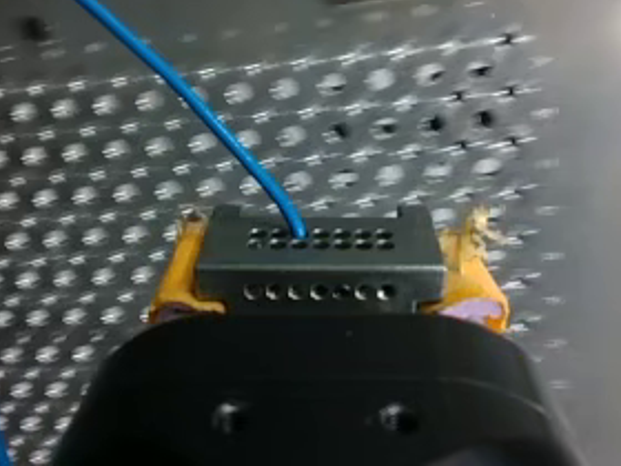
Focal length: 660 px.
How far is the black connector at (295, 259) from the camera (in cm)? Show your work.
Physical size ≈ 4.4 cm
Edges: (194, 258), (444, 261)
Size in the image = √((444 − 194)² + (261 − 258)²) = 250 px
Distance = focal length × physical size ÷ size in the image = 660 × 4.4 ÷ 250 = 11.6 cm
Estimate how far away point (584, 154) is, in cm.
26.7
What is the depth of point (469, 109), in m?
0.269
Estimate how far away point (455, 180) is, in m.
0.278
